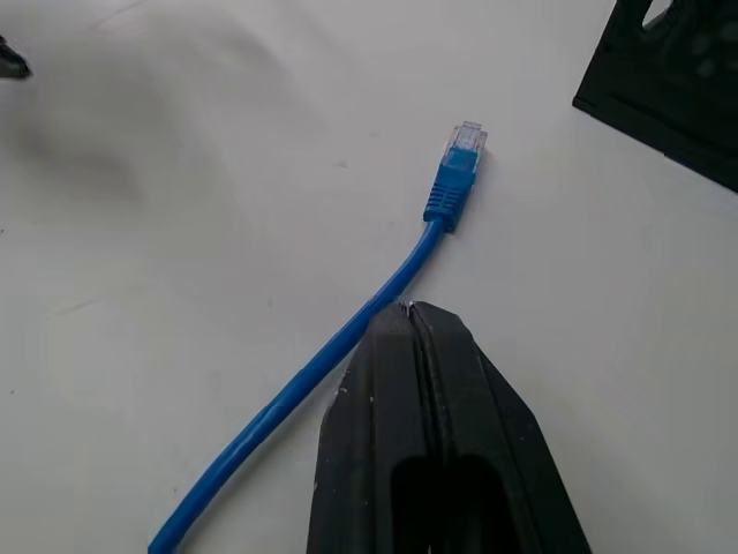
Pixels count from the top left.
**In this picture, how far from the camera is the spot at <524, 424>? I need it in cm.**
about 6.4 cm

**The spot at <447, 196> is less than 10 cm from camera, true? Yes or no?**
no

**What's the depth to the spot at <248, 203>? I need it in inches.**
about 5.9 in

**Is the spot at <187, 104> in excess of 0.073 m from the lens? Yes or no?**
yes

